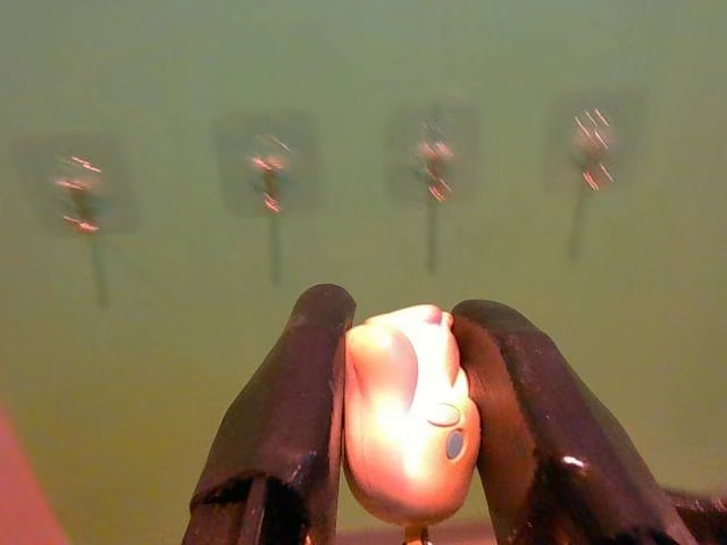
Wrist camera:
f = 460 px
point (361, 470) depth value: 0.07 m
the pale key fob depth value: 0.07 m
